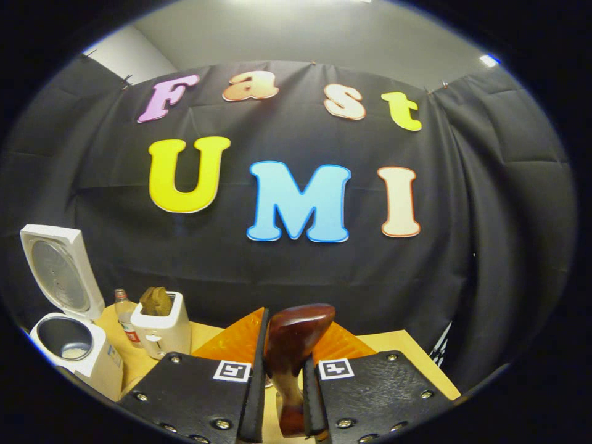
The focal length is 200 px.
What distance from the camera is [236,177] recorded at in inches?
24.12

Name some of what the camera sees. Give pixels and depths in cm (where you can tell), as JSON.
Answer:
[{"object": "wooden spoon", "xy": [292, 357], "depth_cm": 6.5}, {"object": "cooker", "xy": [76, 351]}, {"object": "clear bottle", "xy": [126, 324]}]

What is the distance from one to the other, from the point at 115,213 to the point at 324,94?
3.343 ft

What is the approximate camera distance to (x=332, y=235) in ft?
2.063

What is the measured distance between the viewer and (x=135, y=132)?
568 millimetres

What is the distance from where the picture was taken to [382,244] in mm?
640

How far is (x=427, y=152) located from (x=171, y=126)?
1061mm

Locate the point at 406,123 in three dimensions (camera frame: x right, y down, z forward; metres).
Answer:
(0.491, -0.486, 0.668)

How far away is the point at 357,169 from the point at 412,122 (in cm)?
44.0

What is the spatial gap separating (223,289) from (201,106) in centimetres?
80.2

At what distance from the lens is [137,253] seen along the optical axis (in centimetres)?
58.0

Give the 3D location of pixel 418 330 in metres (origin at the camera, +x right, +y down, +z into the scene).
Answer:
(0.566, 0.545, 0.638)

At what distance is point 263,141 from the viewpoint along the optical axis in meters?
0.620

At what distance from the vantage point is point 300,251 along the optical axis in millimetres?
624

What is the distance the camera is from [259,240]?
2.022 feet
